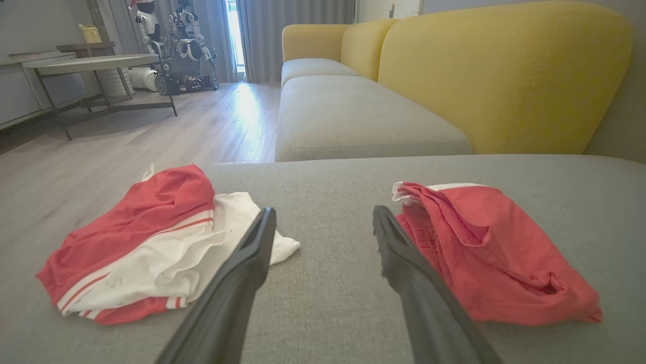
Compute the depth of the spot at pixel (52, 86) in camera coordinates. A rough figure will do. Say it as you would aloud. -> one hundred sixty-seven centimetres
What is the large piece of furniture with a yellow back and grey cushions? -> A sofa
Report the depth value at the table near (95, 63). A rough figure will do. Say it as you would aloud. -> one hundred fifty-one centimetres
What's the distance to the spot at pixel (84, 41) from the camera position? A rough figure will do. Say it as you would aloud. -> two hundred twenty-two centimetres
Depth estimate for the spot at pixel (363, 36), please. A rough figure will do. Say it as you would aloud. -> one hundred eighty-one centimetres
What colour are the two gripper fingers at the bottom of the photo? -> The gripper fingers are dark grey.
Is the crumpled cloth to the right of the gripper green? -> No, the crumpled cloth on the right is mostly red.
